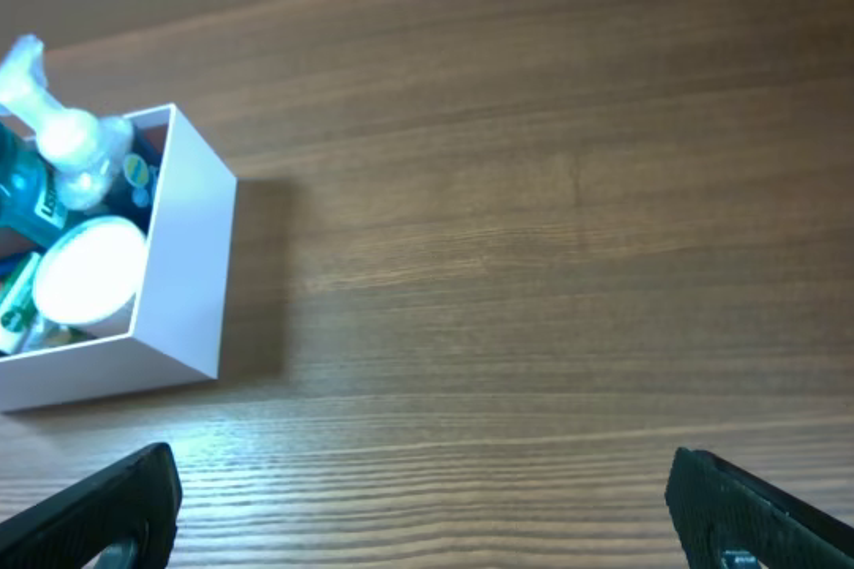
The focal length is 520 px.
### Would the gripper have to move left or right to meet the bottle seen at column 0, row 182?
left

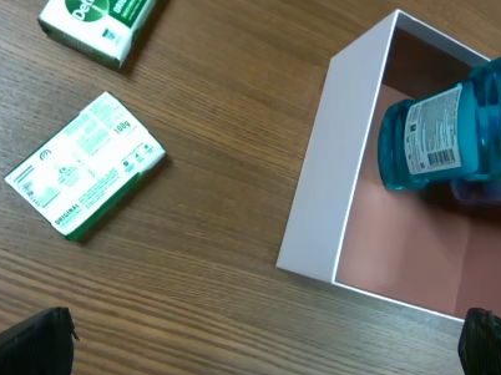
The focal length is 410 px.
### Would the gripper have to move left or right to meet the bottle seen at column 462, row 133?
right

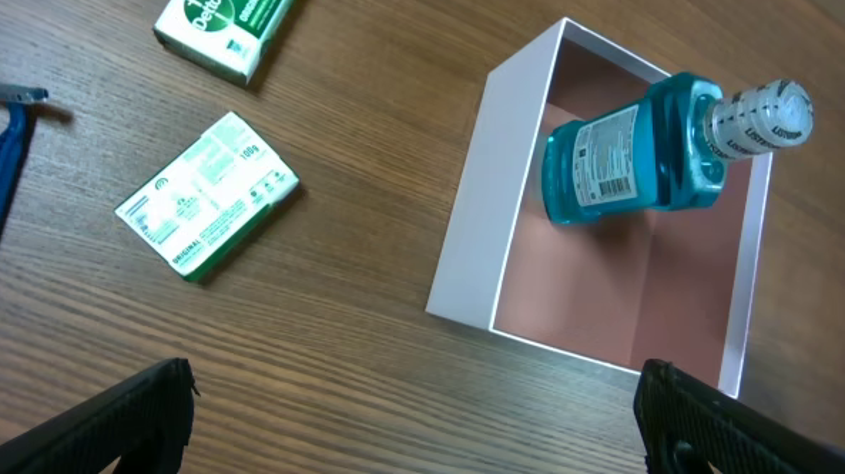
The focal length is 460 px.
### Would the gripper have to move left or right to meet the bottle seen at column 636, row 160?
right

